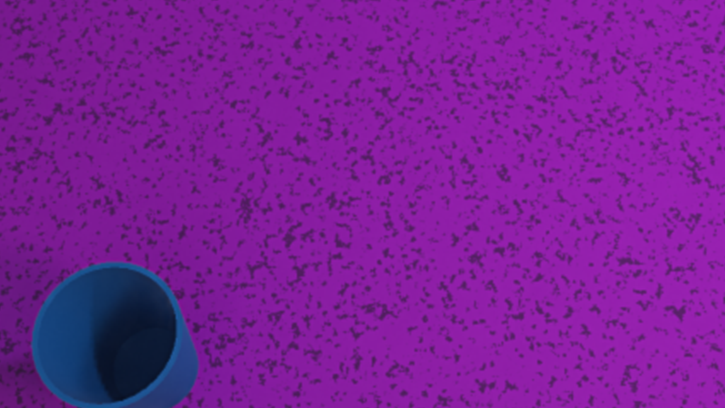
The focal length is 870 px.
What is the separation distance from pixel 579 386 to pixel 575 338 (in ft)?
0.095

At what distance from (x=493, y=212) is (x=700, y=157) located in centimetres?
14.1

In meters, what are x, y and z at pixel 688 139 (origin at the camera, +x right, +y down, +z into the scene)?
(0.214, -0.043, 0.573)

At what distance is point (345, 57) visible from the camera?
604 millimetres

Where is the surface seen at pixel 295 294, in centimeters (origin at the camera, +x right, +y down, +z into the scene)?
(-4.1, 5.7, 54.3)

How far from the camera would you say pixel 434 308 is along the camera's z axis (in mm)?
537

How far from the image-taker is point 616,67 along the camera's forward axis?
594 mm

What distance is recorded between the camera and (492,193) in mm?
563

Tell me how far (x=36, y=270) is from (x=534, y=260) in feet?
1.035

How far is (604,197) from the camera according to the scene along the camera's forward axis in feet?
1.837

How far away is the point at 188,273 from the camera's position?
0.551 meters

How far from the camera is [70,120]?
0.593 meters

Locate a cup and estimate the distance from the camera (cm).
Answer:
(115,342), 52.3 cm

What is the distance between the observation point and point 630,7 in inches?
24.04

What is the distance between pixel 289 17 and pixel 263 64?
4.0 centimetres
